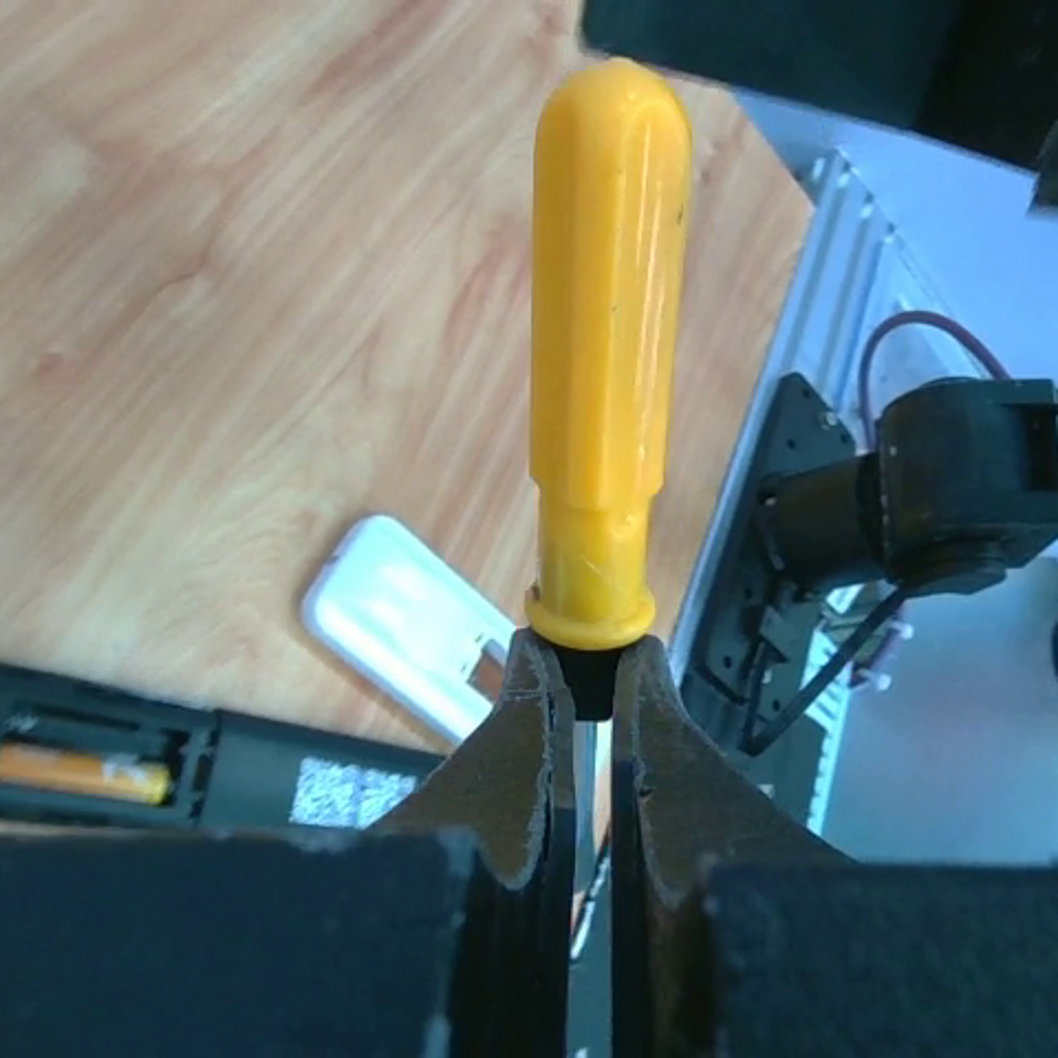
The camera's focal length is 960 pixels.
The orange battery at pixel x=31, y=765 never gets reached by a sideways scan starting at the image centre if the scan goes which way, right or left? right
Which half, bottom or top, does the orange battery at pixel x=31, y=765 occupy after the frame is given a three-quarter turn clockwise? bottom
